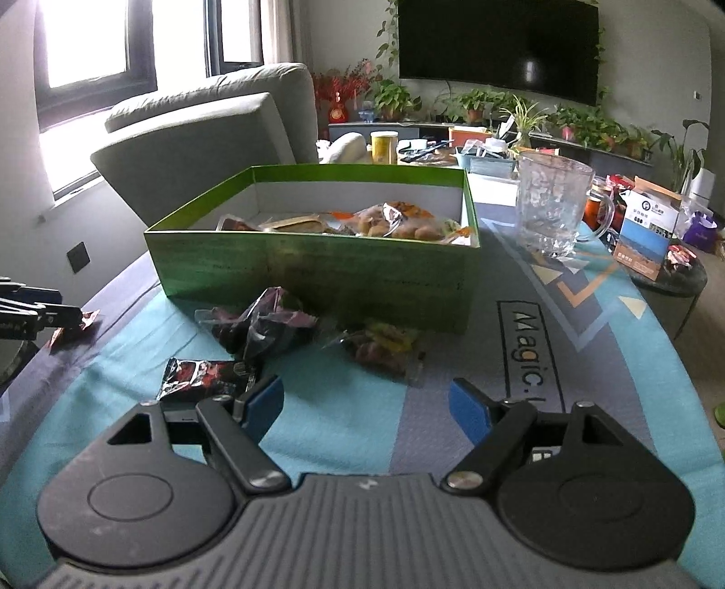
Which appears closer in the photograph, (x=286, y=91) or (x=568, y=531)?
(x=568, y=531)

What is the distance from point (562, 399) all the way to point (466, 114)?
8.197 ft

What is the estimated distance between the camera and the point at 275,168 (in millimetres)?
404

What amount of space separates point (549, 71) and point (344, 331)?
2800 millimetres

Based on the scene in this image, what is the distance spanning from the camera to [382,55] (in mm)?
2079

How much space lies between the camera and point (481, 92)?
203.7 centimetres

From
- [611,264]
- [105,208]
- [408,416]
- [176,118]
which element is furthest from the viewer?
[105,208]

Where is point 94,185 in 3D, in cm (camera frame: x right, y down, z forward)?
(-99.7, -42.7, 88.5)

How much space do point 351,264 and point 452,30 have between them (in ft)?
8.680

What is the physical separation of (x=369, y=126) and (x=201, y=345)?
95.98 inches

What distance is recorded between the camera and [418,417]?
0.181m

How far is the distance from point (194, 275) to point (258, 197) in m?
0.209

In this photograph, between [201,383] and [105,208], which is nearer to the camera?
[201,383]

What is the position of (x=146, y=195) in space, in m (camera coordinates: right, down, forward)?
(-0.606, -0.293, 0.756)

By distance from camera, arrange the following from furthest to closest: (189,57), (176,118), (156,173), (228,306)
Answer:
1. (189,57)
2. (156,173)
3. (176,118)
4. (228,306)

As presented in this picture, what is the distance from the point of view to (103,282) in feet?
3.314

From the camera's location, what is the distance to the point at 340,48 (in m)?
2.084

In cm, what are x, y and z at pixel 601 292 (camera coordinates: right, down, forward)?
(22.9, -0.9, 27.1)

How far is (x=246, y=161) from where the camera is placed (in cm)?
64.0

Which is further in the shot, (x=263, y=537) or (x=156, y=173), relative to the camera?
(x=156, y=173)

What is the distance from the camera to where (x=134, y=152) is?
0.609 meters

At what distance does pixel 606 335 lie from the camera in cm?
22.3

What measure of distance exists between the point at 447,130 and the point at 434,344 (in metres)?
2.387
